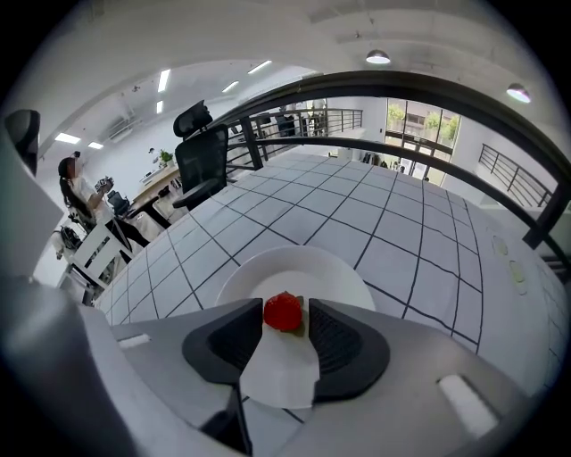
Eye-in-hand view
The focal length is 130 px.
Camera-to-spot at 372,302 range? 10.0cm.
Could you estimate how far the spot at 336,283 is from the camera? 12.3cm.
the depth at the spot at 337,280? 12.4cm.
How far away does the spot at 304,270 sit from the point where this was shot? 14.1cm.
